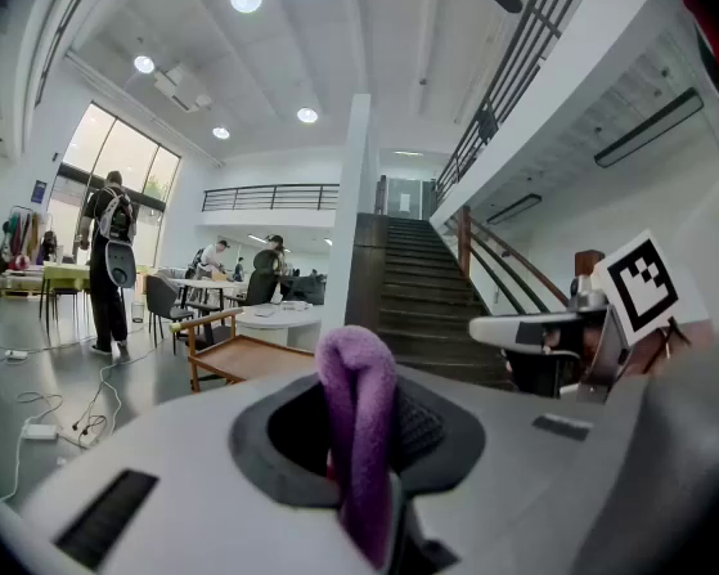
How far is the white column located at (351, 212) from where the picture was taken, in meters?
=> 0.75 meters
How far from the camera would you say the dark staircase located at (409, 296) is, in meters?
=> 1.95 meters
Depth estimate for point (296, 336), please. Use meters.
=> 1.19 meters
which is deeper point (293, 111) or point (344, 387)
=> Point (293, 111)
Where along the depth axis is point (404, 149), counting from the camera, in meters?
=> 4.40 meters
